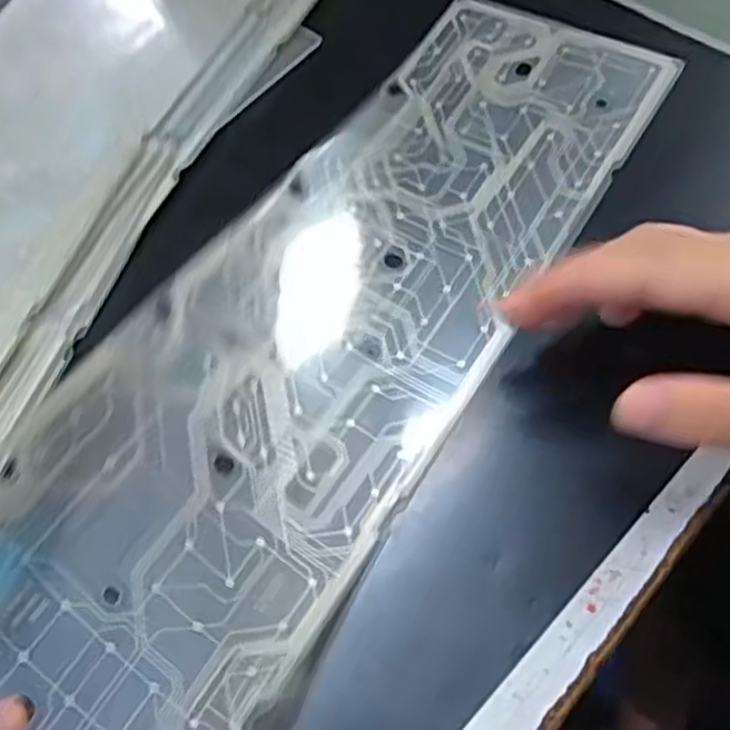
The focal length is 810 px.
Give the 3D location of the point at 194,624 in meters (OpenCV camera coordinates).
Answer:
(-0.056, 0.085, 0.258)

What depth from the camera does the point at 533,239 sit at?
1.180ft

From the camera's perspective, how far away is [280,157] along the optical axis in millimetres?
663

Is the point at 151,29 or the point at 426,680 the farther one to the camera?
the point at 151,29

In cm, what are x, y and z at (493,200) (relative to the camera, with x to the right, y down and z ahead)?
(5.8, -7.2, 37.4)

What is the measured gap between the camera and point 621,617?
0.911 ft

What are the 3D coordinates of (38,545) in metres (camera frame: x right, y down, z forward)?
(-0.094, 0.053, 0.231)

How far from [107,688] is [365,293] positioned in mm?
189

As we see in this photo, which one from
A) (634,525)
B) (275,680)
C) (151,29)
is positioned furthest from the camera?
(151,29)

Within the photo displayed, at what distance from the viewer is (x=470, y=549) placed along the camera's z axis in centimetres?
29.6

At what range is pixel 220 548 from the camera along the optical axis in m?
0.275

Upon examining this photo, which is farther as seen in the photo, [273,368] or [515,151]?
[515,151]

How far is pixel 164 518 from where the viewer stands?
0.873ft

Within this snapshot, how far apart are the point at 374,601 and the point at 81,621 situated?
0.101 meters

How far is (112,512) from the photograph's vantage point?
0.254m

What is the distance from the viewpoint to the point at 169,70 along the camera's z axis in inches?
16.25

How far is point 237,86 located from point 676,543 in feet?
0.988

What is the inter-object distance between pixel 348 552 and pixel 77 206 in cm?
20.2

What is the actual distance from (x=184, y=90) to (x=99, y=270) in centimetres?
10.0

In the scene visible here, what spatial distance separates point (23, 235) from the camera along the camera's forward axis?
0.370 m

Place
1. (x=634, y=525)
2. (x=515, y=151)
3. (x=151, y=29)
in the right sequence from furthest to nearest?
1. (x=151, y=29)
2. (x=515, y=151)
3. (x=634, y=525)

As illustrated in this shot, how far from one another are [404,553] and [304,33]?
0.286 meters
